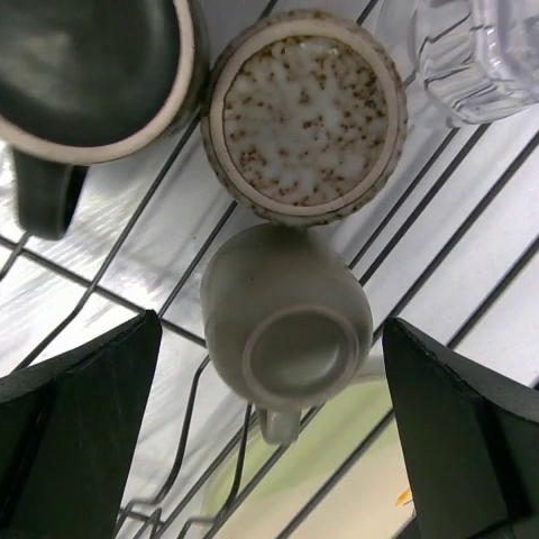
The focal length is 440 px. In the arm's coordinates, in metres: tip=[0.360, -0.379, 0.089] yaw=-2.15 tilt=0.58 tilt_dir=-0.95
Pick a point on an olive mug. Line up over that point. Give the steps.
Olive mug: at (284, 349)
Going straight down, the gripper lands at: (270, 324)
Gap right in the image ≈ 0.004 m
Gap up in the image ≈ -0.008 m
Image right, in the arm's axes = (cos(yaw), sin(yaw)) = (cos(-2.15), sin(-2.15)) = (-0.547, -0.837)
Image up, in the arm's axes = (-sin(yaw), cos(yaw)) = (0.837, -0.547)
Move = gap right * image right + gap up * image up = 0.004 * (-0.547, -0.837) + (-0.008) * (0.837, -0.547) = (-0.009, 0.001) m
Goal = tip + move = (0.360, -0.379) + (-0.009, 0.001) = (0.351, -0.378) m
Distance to move = sqrt((-0.009)^2 + 0.001^2) = 0.009 m
Already lined up (within 0.02 m)? 0.009 < 0.02, so yes
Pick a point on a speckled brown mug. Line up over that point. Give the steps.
Speckled brown mug: at (307, 112)
Going straight down, the gripper lands at: (270, 324)
Gap right in the image ≈ 0.013 m
Gap up in the image ≈ 0.067 m
Image right, in the arm's axes = (cos(yaw), sin(yaw)) = (cos(-2.15), sin(-2.15)) = (-0.547, -0.837)
Image up, in the arm's axes = (-sin(yaw), cos(yaw)) = (0.837, -0.547)
Move = gap right * image right + gap up * image up = 0.013 * (-0.547, -0.837) + 0.067 * (0.837, -0.547) = (0.049, -0.048) m
Goal = tip + move = (0.360, -0.379) + (0.049, -0.048) = (0.409, -0.427) m
Distance to move = sqrt(0.049^2 + (-0.048)^2) = 0.069 m
Already lined up (within 0.02 m)? 0.069 >= 0.02, so no
